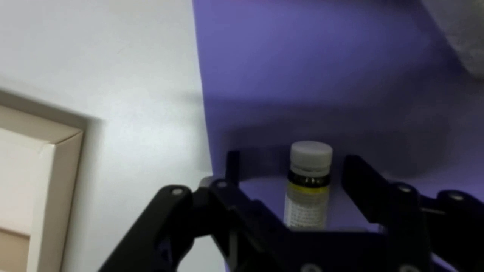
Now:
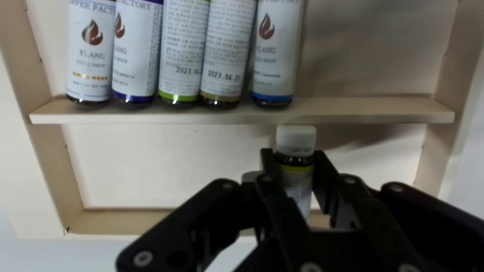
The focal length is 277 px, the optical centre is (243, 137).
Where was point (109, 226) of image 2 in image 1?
out of view
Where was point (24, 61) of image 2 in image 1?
out of view
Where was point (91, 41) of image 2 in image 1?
out of view
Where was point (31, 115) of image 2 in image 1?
out of view
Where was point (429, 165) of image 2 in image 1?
out of view
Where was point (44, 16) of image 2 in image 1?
out of view
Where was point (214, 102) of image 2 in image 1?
out of view
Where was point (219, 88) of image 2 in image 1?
out of view
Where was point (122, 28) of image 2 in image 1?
out of view
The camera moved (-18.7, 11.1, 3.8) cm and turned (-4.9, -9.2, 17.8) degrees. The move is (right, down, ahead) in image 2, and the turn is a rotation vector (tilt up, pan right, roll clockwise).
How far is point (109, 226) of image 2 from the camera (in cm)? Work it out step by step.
In image 1: out of view, so can't triangulate
Depth ≈ 20.1 cm
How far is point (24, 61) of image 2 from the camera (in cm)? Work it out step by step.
In image 1: out of view, so can't triangulate
Depth ≈ 16.1 cm
